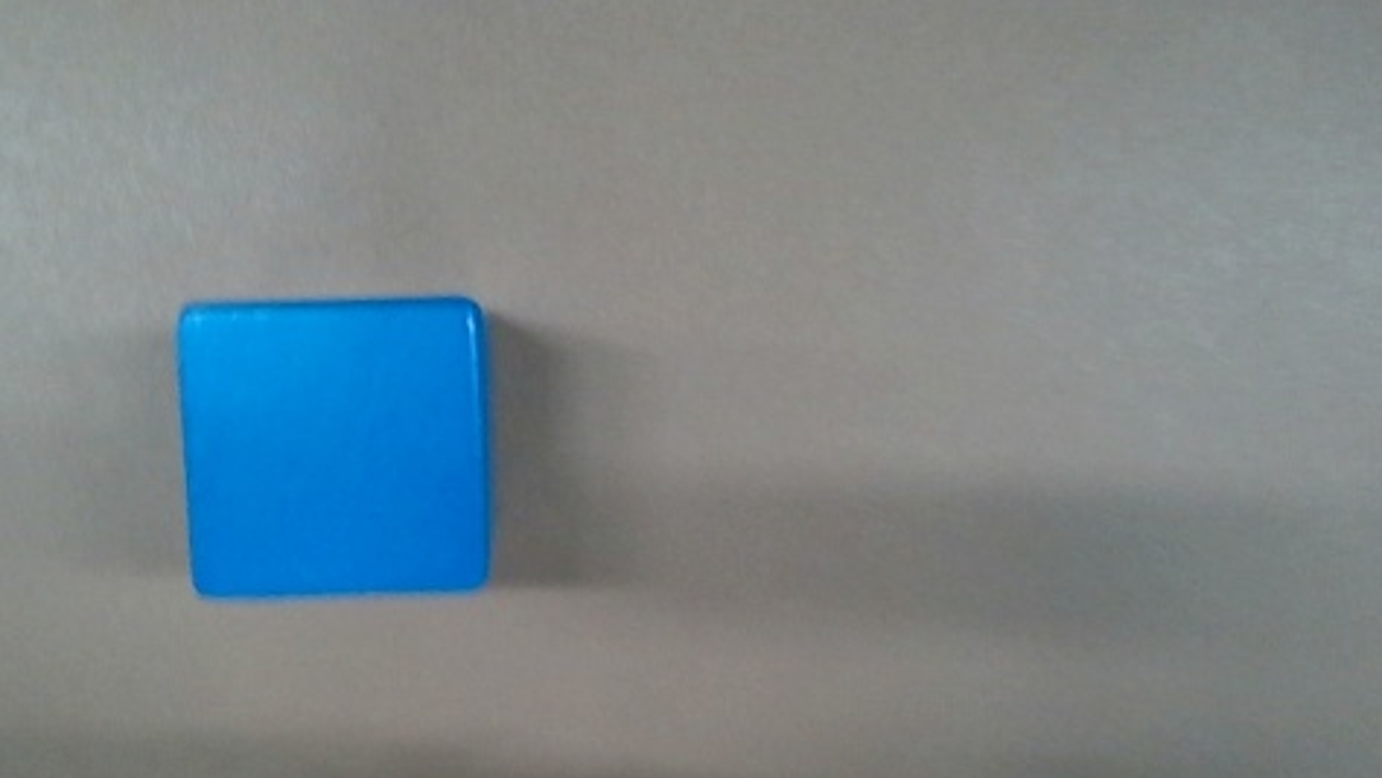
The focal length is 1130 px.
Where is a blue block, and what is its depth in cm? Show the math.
Pixel: (336, 412)
Opposite edges: (184, 451), (487, 443)
Apparent size = sqrt((487 - 184)^2 + (451 - 443)^2) = 303 px
True size: about 4.9 cm
Depth = focal length * true size / apparent size = 1130 * 4.9 / 303 = 18.3 cm
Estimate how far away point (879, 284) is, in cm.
23.0
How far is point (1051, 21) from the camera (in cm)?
22.4
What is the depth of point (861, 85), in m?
0.225
